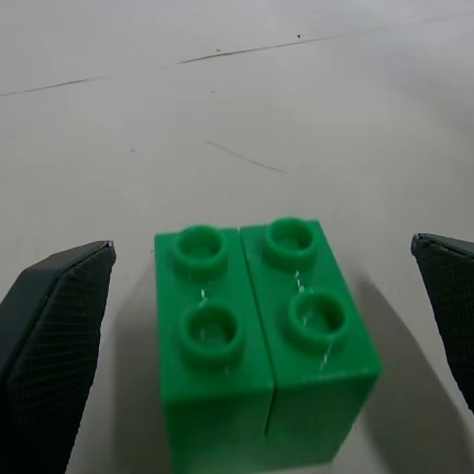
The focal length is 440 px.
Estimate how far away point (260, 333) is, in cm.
7.5
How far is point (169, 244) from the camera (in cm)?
8.8
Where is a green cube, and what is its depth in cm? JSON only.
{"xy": [327, 366], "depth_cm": 7.0}
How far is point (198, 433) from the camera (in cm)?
7.5
